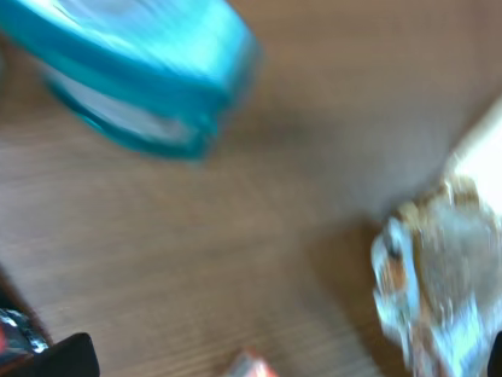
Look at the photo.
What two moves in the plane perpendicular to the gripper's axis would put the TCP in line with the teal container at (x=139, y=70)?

left: 3.8 centimeters, then up: 6.2 centimeters

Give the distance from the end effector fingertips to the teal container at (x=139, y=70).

approx. 8.0 centimeters

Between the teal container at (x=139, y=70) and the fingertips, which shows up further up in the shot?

the teal container at (x=139, y=70)

